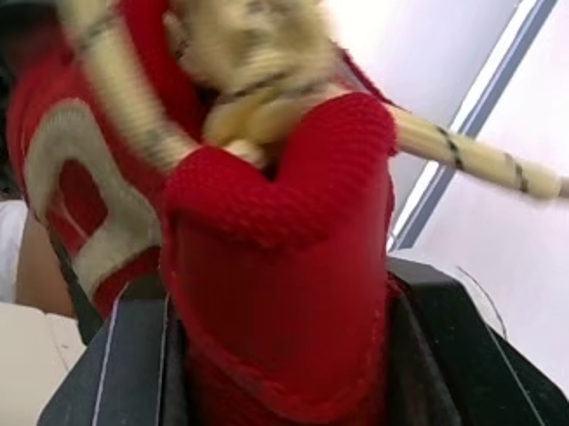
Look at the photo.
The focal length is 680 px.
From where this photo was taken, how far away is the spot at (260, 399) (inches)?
2.7 in, roughly.
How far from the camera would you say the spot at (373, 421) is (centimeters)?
Estimated at 7.9 cm.
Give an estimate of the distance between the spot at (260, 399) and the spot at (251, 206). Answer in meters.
Best guess: 0.022 m.
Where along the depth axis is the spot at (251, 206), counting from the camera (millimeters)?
61 mm, roughly.
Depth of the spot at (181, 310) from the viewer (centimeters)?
The depth is 6.8 cm.
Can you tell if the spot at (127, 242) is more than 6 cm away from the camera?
yes
